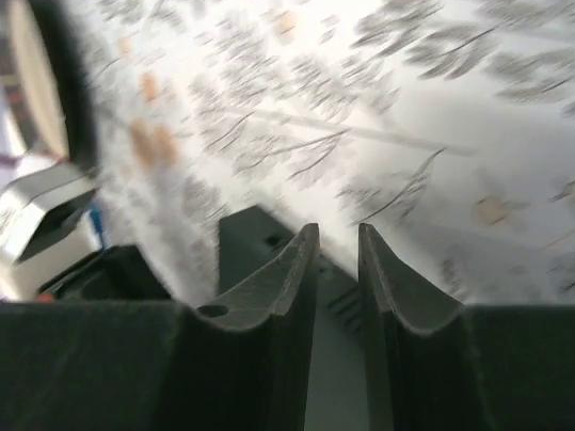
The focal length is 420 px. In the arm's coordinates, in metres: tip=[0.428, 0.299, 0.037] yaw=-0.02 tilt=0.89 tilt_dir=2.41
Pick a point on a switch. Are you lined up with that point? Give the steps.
Switch: pixel (243, 240)
Spot straight below the gripper: (373, 216)
Gap right in the picture ≈ -0.059 m
Gap up in the picture ≈ -0.023 m
Picture right, in the arm's axes = (cos(yaw), sin(yaw)) = (cos(-0.02), sin(-0.02)) = (1.000, -0.020)
Picture up, in the arm's axes = (-sin(yaw), cos(yaw)) = (0.020, 1.000)
Move = gap right × picture right + gap up × picture up = -0.059 × (1.000, -0.020) + (-0.023) × (0.020, 1.000) = (-0.059, -0.022) m
New position = tip + move = (0.428, 0.299) + (-0.059, -0.022) = (0.369, 0.277) m
Distance to move = √((-0.059)² + (-0.022)²) = 0.063 m
Lined up (within 0.02 m)? 0.063 ≥ 0.02, so no
